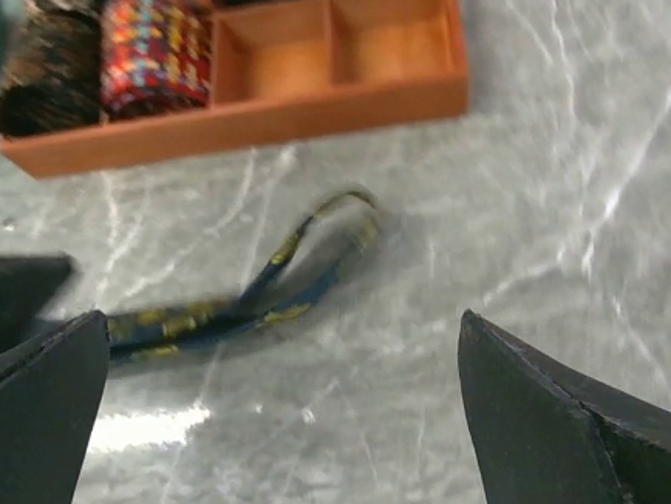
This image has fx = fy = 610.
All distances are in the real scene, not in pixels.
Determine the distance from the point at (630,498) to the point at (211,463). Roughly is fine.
In the real scene, the point at (630,498) and the point at (211,463) are separated by 34 cm, point to point.
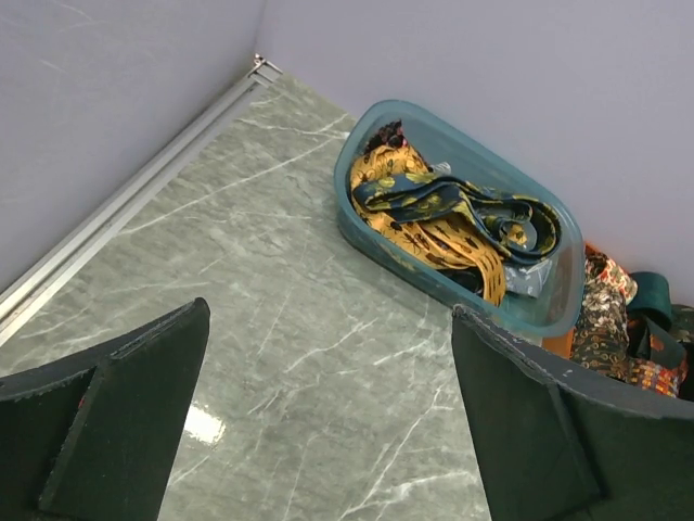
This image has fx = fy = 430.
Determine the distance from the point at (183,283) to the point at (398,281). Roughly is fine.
In the real scene, the point at (183,283) and the point at (398,281) are separated by 26 cm, point to point.
